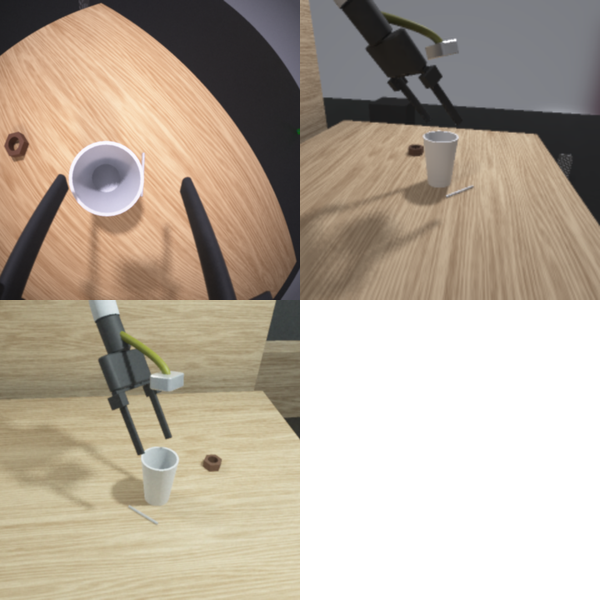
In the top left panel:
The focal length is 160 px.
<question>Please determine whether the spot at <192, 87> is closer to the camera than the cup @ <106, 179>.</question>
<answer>no</answer>
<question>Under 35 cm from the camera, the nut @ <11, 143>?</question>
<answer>yes</answer>
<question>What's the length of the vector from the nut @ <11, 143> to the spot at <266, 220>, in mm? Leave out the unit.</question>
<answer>632</answer>
